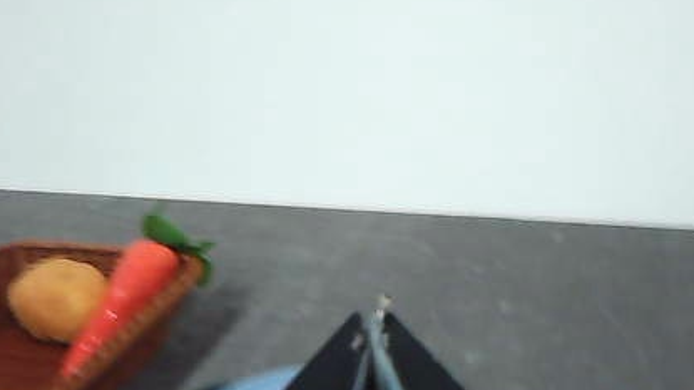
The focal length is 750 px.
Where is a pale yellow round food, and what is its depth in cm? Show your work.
Location: (54, 293)
Endpoints: (29, 330), (77, 261)
Apparent span = √((77 − 29)² + (330 − 261)²) = 84 px
Physical span ≈ 6.0 cm
Distance = focal length × physical span / apparent span = 750 × 6.0 / 84 = 53.6 cm
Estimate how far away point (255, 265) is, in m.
0.73
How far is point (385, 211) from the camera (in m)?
0.84
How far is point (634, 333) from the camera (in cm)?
58.2
